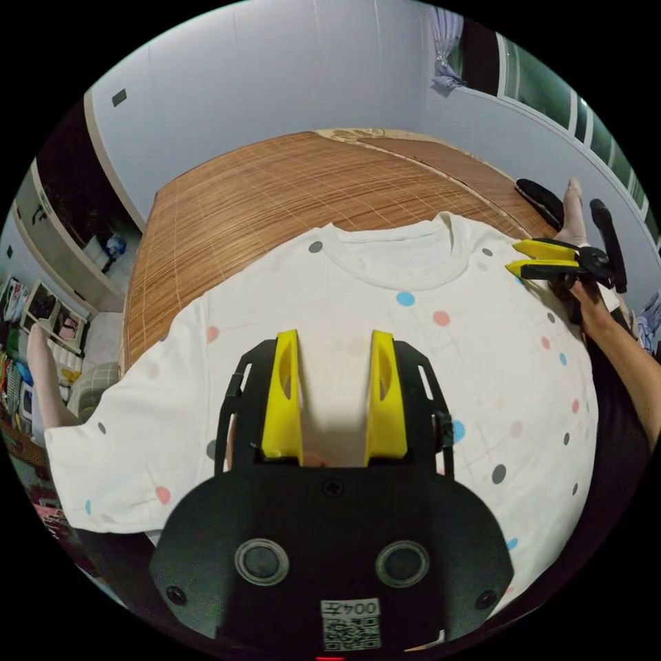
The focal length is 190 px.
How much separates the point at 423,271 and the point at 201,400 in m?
0.308

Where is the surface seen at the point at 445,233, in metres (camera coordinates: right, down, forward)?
(0.188, -0.175, 0.273)

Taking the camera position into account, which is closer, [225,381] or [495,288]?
[225,381]

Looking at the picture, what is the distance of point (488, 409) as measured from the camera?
0.518 feet

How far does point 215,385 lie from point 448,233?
403 mm

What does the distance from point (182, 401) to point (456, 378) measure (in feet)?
0.963

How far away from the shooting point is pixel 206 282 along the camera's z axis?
24.3 centimetres

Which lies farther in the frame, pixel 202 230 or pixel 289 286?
pixel 202 230

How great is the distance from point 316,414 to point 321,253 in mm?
197

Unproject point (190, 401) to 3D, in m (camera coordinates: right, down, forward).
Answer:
(-0.153, 0.069, 0.165)

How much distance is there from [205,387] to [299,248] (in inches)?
8.16

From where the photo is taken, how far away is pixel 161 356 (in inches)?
7.44

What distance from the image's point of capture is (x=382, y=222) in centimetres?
29.5

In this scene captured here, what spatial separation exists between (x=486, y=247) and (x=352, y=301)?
0.925ft

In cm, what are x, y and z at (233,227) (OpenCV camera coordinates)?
(-19.1, -20.4, 30.3)

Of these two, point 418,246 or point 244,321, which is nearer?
point 244,321

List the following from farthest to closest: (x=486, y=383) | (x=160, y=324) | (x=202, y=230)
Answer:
1. (x=202, y=230)
2. (x=160, y=324)
3. (x=486, y=383)

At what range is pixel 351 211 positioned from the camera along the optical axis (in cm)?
30.9

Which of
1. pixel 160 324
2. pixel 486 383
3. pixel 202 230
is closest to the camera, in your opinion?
pixel 486 383

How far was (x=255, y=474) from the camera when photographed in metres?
0.048

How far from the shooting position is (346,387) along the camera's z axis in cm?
17.4

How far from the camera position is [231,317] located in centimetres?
20.8

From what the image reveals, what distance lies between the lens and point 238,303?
21.5cm
